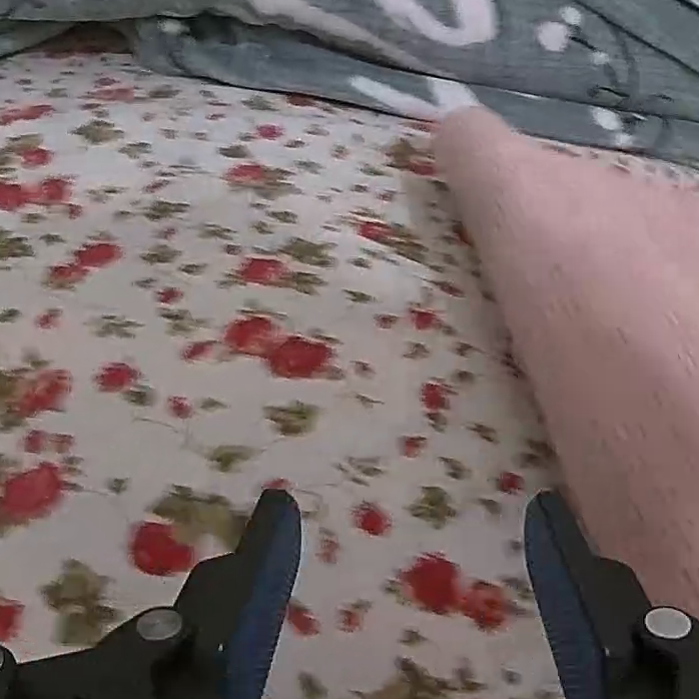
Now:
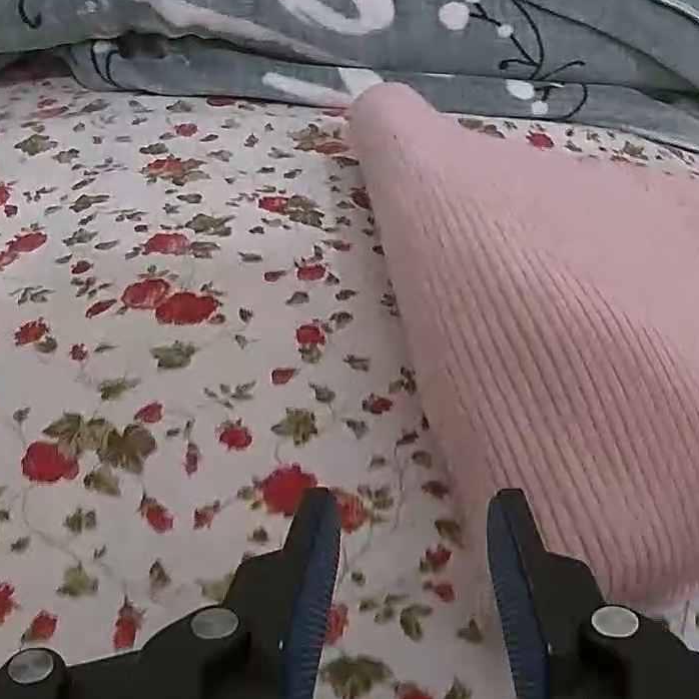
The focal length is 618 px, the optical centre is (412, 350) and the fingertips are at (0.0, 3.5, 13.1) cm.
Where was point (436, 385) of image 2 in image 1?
[566, 452]
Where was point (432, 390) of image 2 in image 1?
[563, 459]
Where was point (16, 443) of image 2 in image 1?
[113, 520]
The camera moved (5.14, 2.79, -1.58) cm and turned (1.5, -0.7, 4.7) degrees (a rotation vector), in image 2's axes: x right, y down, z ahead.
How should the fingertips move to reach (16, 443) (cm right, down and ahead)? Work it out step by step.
Same point in image 1: (113, 520)
Lens distortion: too large to triangulate
Depth ≈ 16.8 cm
Right of the camera ≈ -12.8 cm
Down from the camera ≈ 3.0 cm
From the fingertips = (right, down, depth) - fingertips = (-12.8, 3.0, 16.8) - (0.0, 3.5, 13.1) = (-12.8, -0.5, 3.7) cm
Between the fingers? no
